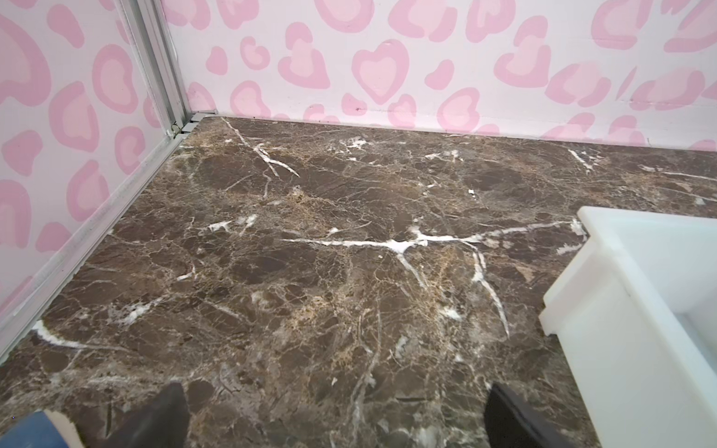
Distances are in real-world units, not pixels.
Operator: Give me the direct distance from pixel (334, 6) to pixel (48, 395). Reply in plain English.
Robot: The distance of pixel (334, 6) from pixel (48, 395) is about 16.6 inches.
Operator: Which one is less deep in the scene, pixel (223, 191) or pixel (625, 257)? Reply in plain English.
Robot: The nearer to the camera, of pixel (223, 191) and pixel (625, 257), is pixel (625, 257).
Operator: Is pixel (269, 297) in front of pixel (334, 6), as seen from the camera? (yes/no)
Robot: Yes
Operator: Is the distance from the camera to pixel (48, 395) greater than the distance to pixel (197, 14)? (yes/no)
Robot: No
Operator: I'd like the distance from the camera to pixel (703, 415). Reply in plain English.
Robot: In this image, the depth of pixel (703, 415) is roughly 5.1 inches.
Operator: Based on this photo, what's the distance between pixel (703, 415) and pixel (223, 191)? Reply in plain English.
Robot: Pixel (703, 415) and pixel (223, 191) sit about 13.3 inches from each other.
Operator: Compute the norm of the vector from pixel (269, 297) to pixel (197, 14). Reply in plain English.
Robot: distance from pixel (269, 297) to pixel (197, 14) is roughly 14.2 inches
